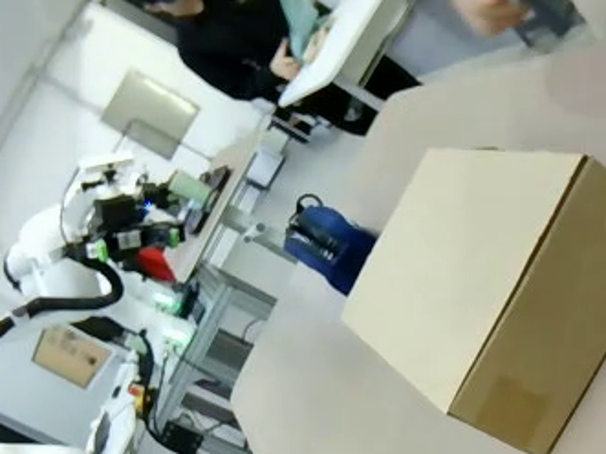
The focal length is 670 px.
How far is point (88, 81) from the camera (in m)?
5.479
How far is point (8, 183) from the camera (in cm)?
538.5
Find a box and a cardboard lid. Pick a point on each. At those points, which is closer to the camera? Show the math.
Box: pixel (508, 271), depth ≈ 41.2 cm
Cardboard lid: pixel (445, 264), depth ≈ 48.8 cm
Depths: 41.2 < 48.8
Closer: box
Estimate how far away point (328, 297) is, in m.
0.939
